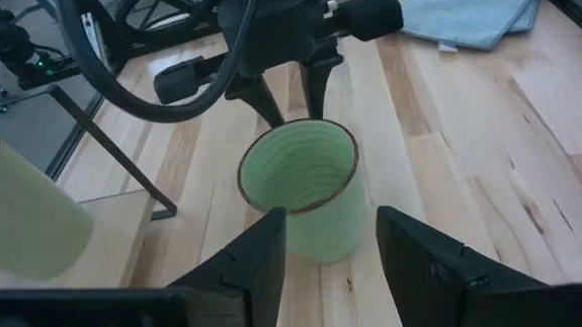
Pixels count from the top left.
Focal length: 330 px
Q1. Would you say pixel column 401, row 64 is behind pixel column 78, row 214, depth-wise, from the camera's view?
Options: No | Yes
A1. Yes

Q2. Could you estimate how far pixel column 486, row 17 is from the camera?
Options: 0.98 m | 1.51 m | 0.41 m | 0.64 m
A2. 0.41 m

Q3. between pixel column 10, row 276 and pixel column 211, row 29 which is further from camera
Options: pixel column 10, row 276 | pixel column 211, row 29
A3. pixel column 211, row 29

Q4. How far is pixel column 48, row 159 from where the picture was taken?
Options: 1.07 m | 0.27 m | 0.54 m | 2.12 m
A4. 0.54 m

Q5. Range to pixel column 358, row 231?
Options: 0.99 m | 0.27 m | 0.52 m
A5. 0.27 m

